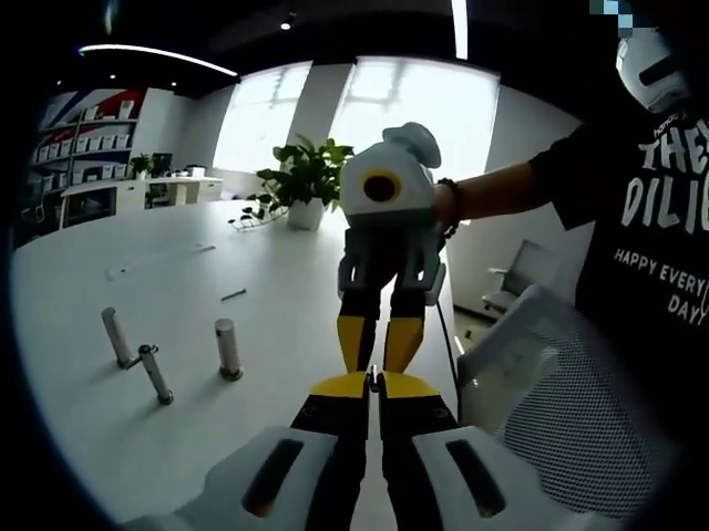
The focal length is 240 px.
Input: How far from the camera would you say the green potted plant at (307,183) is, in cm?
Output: 76.5
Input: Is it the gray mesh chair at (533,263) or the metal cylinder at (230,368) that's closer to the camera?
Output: metal cylinder
